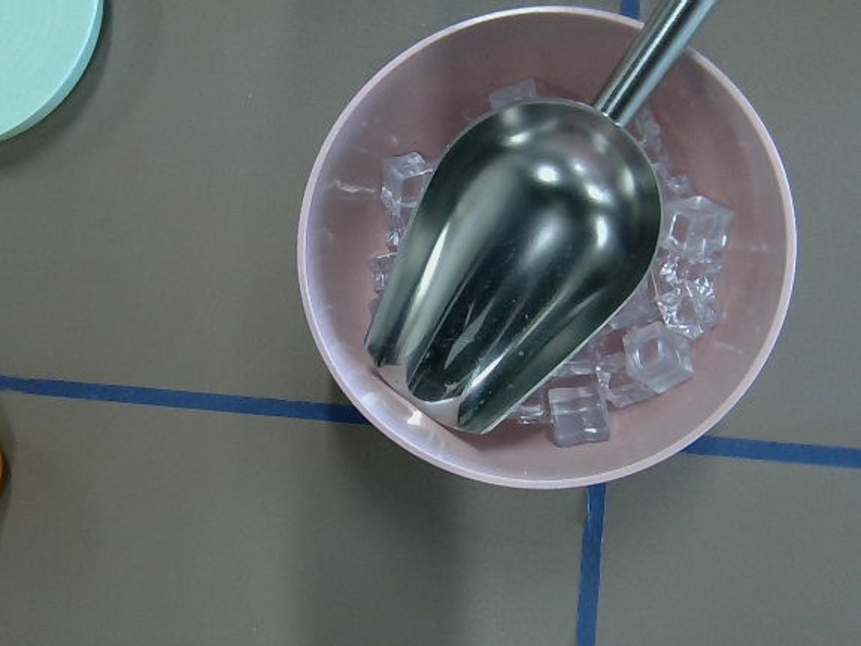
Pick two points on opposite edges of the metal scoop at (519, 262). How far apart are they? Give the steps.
True span ~ 16.8 cm
Edge pixels: (440, 422), (619, 64)
Span in pixels = sqrt((619 - 440)**2 + (422 - 64)**2) = 400 px
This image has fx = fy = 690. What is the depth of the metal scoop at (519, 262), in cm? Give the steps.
Depth = focal length * true span / span in pixels = 690 * 16.8 / 400 = 29.0 cm
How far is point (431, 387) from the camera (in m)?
0.319
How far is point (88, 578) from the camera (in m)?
0.409
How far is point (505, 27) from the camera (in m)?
0.305
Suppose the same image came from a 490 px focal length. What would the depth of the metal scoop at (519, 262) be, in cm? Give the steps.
Depth = focal length * true span / span in pixels = 490 * 16.8 / 400 = 20.6 cm
